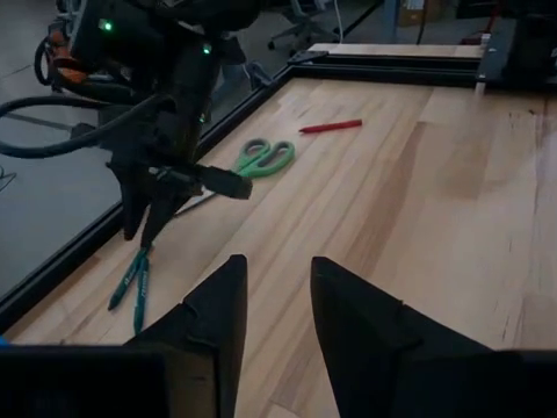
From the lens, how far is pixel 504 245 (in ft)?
1.126

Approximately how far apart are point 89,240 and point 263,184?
20.7cm

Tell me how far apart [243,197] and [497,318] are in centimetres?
22.3

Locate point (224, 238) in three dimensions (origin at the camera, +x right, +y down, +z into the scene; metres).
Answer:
(-0.057, 0.031, 0.389)

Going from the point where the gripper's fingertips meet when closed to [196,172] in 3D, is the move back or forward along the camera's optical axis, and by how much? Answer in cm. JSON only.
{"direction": "forward", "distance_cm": 22.9}

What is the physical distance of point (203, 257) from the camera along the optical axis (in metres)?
0.371

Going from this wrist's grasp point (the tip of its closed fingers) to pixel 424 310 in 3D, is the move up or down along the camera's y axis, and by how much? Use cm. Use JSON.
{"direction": "down", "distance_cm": 5.9}

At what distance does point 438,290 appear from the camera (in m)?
0.314

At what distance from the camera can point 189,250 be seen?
1.251ft

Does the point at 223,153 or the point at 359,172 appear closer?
the point at 359,172

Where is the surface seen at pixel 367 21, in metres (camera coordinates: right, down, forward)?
(0.791, -1.687, 3.443)

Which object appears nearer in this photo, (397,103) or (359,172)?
(359,172)

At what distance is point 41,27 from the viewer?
477.1cm

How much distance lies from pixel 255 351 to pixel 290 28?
137.27 inches

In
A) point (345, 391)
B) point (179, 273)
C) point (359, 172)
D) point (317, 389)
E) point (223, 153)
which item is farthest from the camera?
point (223, 153)

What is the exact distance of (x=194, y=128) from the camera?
0.329m

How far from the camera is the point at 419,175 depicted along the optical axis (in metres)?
0.433

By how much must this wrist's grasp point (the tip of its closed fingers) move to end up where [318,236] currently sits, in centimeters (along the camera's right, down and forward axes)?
(3.7, 0.7, 26.7)

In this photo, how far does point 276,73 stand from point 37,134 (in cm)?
271.2

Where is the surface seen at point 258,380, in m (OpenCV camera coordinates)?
(-0.015, 0.124, 0.270)

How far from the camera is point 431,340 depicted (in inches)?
2.46

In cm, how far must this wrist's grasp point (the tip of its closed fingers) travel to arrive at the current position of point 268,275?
23.9

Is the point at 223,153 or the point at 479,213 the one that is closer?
the point at 479,213

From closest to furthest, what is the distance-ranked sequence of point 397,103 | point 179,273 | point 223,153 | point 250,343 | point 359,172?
point 250,343 → point 179,273 → point 359,172 → point 223,153 → point 397,103

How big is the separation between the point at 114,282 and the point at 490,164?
42.2 cm

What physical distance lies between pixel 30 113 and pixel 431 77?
342.4 centimetres

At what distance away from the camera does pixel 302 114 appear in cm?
58.3
